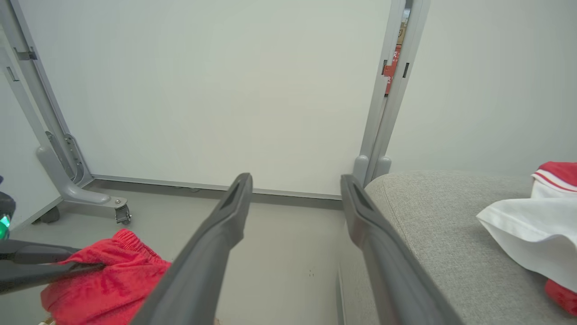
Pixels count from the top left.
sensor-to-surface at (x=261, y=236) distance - 683 millimeters
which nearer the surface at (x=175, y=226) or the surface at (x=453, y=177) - the surface at (x=453, y=177)
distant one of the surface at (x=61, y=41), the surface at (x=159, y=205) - the surface at (x=159, y=205)
